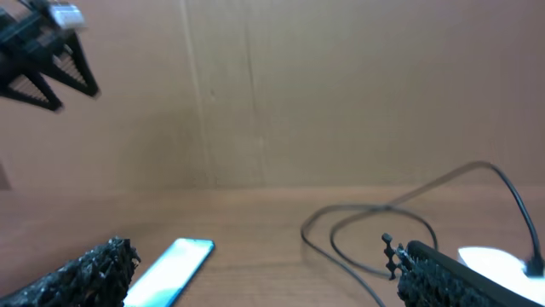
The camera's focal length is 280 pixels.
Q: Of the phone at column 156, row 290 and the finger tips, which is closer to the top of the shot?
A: the finger tips
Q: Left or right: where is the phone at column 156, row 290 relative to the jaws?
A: left
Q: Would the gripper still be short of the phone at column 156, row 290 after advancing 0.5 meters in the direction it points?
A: no
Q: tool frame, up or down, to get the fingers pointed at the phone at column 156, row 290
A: down
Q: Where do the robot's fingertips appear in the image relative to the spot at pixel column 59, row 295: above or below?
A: above
